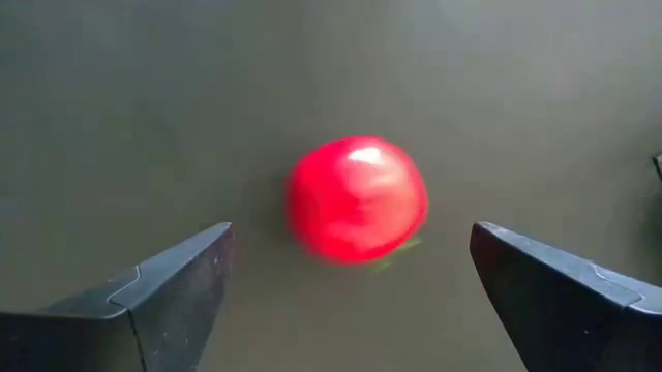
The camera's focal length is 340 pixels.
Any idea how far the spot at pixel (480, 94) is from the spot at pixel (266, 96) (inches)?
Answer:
around 6.1in
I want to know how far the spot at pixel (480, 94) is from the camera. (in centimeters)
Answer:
around 24.8cm
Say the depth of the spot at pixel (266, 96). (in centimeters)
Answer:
around 21.1cm
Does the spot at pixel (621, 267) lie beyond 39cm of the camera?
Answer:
no
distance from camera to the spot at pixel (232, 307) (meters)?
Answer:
around 0.202m
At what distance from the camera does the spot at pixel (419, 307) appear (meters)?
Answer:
around 0.227m
